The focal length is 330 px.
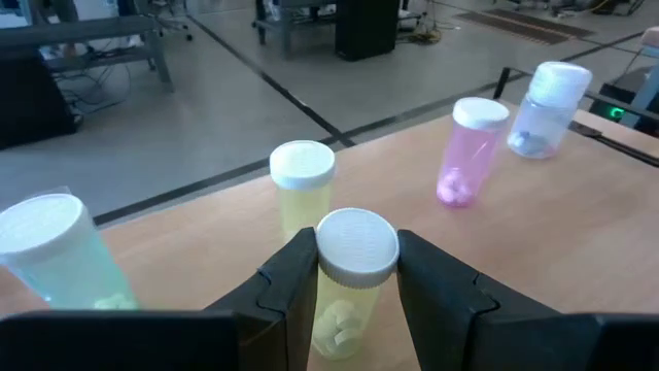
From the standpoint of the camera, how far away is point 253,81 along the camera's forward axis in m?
2.643

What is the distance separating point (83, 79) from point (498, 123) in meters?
3.015

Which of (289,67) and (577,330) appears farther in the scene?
(289,67)

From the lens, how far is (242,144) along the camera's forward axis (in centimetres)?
194.5

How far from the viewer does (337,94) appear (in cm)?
255.2

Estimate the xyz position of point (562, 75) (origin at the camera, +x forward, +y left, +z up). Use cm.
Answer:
(21.2, -14.9, 7.2)

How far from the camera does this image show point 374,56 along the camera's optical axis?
10.815 feet

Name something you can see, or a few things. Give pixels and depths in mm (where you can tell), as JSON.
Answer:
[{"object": "clear lavender-white bottle", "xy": [545, 108]}, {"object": "pink bottle", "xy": [469, 153], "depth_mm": 182}, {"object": "yellow bottle", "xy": [350, 283], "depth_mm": 98}]

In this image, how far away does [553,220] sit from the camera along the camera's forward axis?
7.67 inches

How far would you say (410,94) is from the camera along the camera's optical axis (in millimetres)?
2589

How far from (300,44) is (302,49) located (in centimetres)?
18.8

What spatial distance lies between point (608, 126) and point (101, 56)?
276.5 cm

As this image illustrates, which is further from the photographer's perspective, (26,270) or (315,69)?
(315,69)

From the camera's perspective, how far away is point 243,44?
3369 mm

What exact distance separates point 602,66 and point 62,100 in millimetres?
4257

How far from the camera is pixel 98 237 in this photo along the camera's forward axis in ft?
0.398

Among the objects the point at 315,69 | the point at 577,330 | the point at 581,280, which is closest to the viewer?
the point at 577,330

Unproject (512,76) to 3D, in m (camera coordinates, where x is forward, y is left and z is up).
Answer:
(2.912, -1.588, 0.980)
